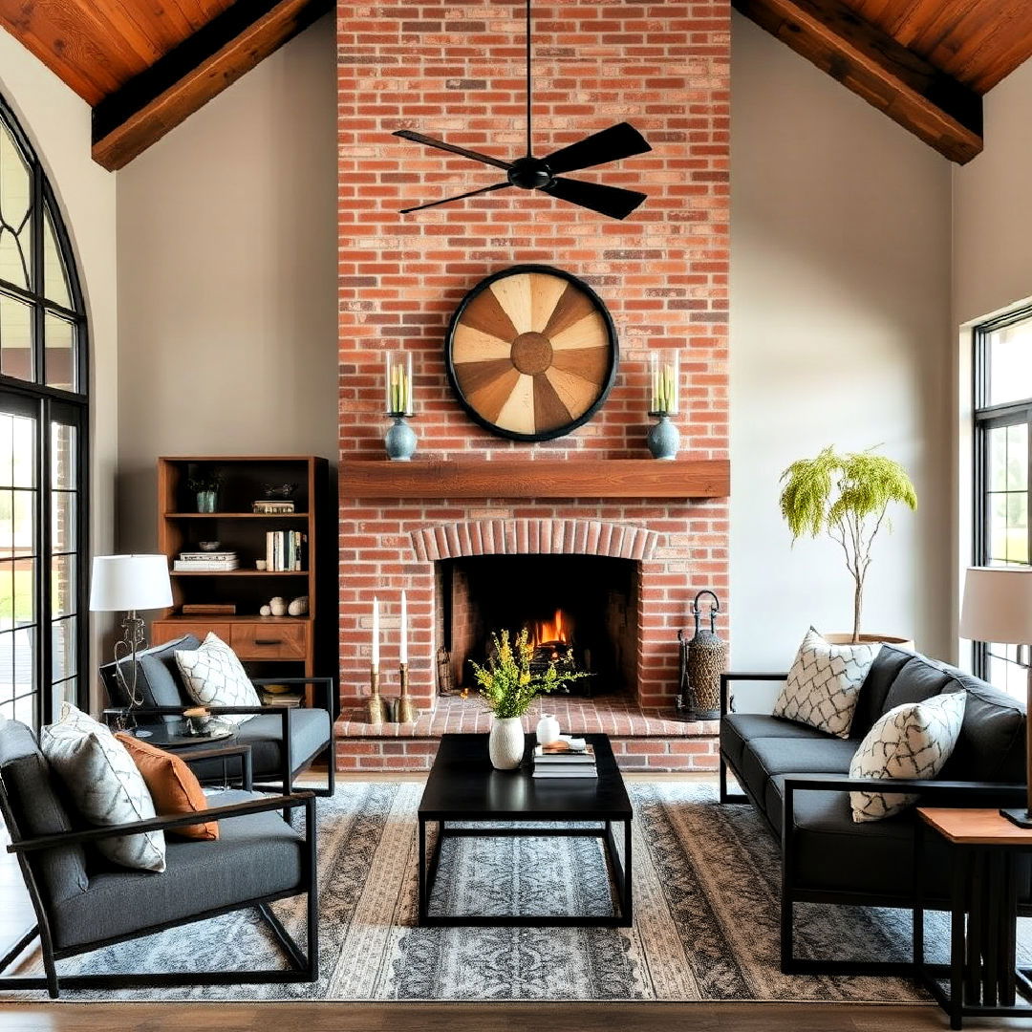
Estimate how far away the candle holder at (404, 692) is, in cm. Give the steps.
Edges: (406, 662), (405, 724)
Physical size ~ 33.5 cm
Size in the image = sqrt((406 - 405)**2 + (724 - 662)**2) = 62 px
Focal length ~ 930 px
Distance from the camera = focal length * physical size / size in the image = 930 * 33.5 / 62 = 502.5 cm
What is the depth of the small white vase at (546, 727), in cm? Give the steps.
Edges: (547, 713), (547, 744)
Physical size ~ 12.9 cm
Size in the image = 744 - 713 = 31 px
Distance from the camera = focal length * physical size / size in the image = 930 * 12.9 / 31 = 387.0 cm
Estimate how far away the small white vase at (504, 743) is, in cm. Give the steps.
Edges: (506, 718), (506, 771)
Physical size ~ 21.1 cm
Size in the image = 771 - 718 = 53 px
Distance from the camera = focal length * physical size / size in the image = 930 * 21.1 / 53 = 370.2 cm
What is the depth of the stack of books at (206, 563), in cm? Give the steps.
Edges: (173, 562), (238, 562)
Physical size ~ 38.0 cm
Size in the image = 238 - 173 = 65 px
Distance from the camera = focal length * physical size / size in the image = 930 * 38.0 / 65 = 543.7 cm
